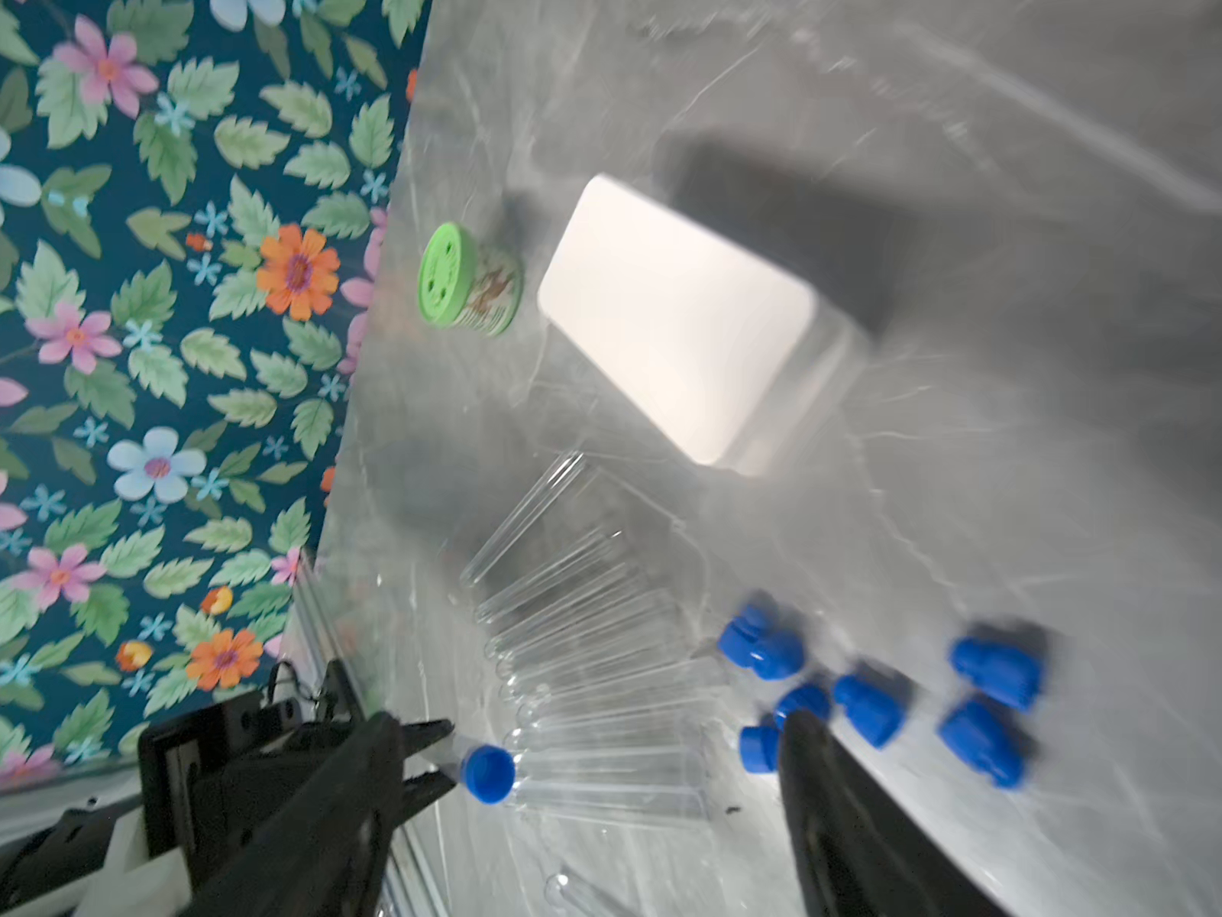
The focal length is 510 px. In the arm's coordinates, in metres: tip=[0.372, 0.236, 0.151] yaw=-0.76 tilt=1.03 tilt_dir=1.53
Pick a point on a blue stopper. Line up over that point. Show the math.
Blue stopper: at (971, 730)
Spot straight below the gripper: (861, 666)
Error right in the picture ≈ 0.033 m
Error up in the picture ≈ -0.011 m
Picture right, in the arm's axes = (cos(yaw), sin(yaw)) = (cos(-0.76), sin(-0.76)) = (0.725, -0.689)
Picture up, in the arm's axes = (-sin(yaw), cos(yaw)) = (0.689, 0.725)
Move = error right × picture right + error up × picture up = 0.033 × (0.725, -0.689) + (-0.011) × (0.689, 0.725) = (0.016, -0.031) m
Target = tip + move = (0.372, 0.236) + (0.016, -0.031) = (0.388, 0.205) m
Length of the move = √(0.016² + (-0.031)²) = 0.035 m
Lined up before moving (within 0.02 m)? 0.035 ≥ 0.02, so no
